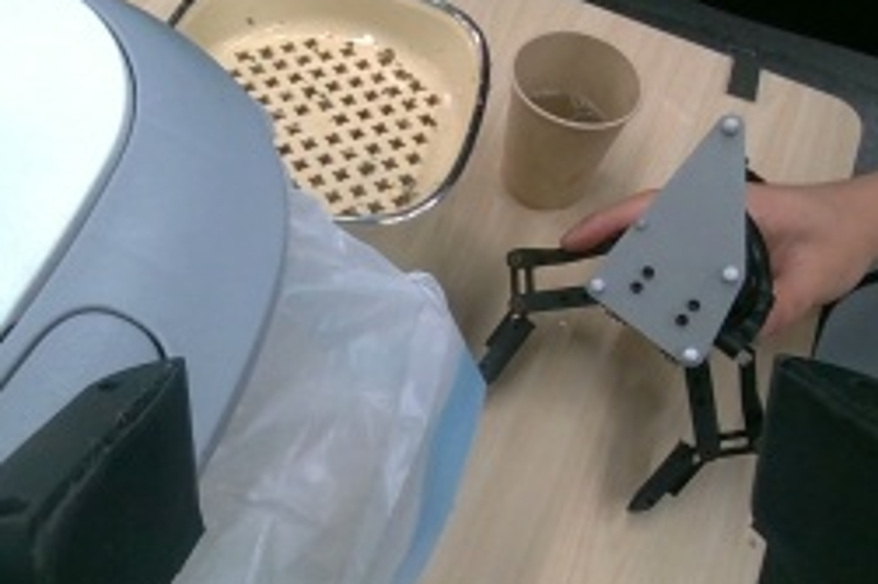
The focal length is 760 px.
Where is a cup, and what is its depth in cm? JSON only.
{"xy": [575, 82], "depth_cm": 44.2}
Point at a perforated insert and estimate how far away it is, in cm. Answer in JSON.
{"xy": [355, 106], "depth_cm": 35.2}
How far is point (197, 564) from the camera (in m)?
0.13
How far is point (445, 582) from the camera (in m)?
0.36
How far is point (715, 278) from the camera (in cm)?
28.5
